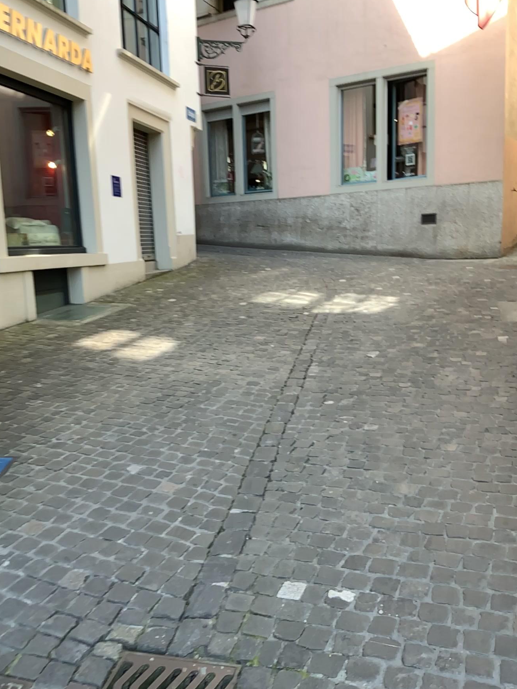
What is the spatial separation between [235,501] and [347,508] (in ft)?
1.71

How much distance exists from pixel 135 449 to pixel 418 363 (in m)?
2.32

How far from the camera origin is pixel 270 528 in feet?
8.75

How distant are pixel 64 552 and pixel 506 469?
2000mm

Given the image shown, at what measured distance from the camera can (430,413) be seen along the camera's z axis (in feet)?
12.3

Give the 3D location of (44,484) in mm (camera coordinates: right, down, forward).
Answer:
(-1047, 685, 3087)

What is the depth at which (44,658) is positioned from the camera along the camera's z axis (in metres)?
2.00

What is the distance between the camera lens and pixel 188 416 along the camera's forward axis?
3.97 m

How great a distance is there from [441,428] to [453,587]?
1.45 meters

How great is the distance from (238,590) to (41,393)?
260 cm

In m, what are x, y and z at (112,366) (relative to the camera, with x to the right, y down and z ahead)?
(-1.16, 0.18, 5.00)

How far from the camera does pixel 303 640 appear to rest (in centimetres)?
199

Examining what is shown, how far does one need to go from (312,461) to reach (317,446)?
19 cm

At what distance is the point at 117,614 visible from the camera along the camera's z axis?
2.19 meters

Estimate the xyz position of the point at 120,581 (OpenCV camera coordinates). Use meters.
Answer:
(-0.51, 0.88, 2.35)

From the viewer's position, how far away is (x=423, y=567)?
2.28m

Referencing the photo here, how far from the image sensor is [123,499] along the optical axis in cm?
294

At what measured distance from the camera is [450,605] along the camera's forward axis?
2.06 metres
